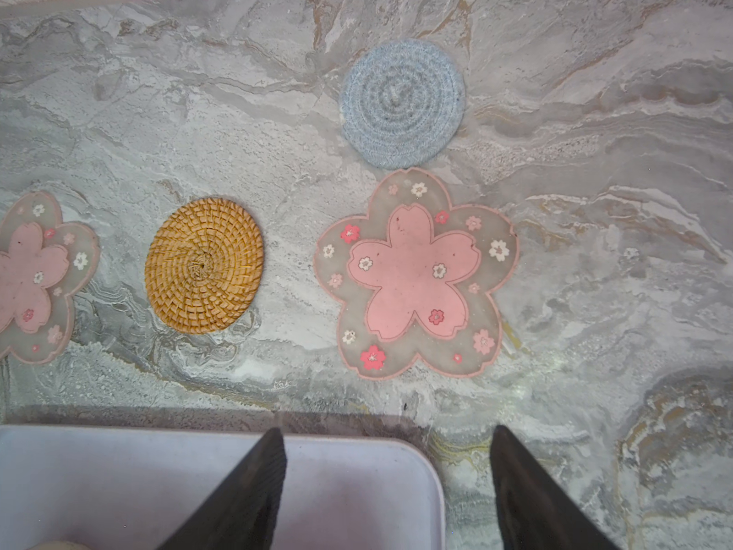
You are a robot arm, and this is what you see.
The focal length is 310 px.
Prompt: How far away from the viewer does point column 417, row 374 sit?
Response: Roughly 8.7 in.

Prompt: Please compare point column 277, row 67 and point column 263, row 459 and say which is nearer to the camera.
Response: Point column 263, row 459.

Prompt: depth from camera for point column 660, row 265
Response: Roughly 7.9 in.

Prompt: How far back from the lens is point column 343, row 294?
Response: Roughly 9.5 in.

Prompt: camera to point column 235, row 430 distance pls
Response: Roughly 9.6 in.

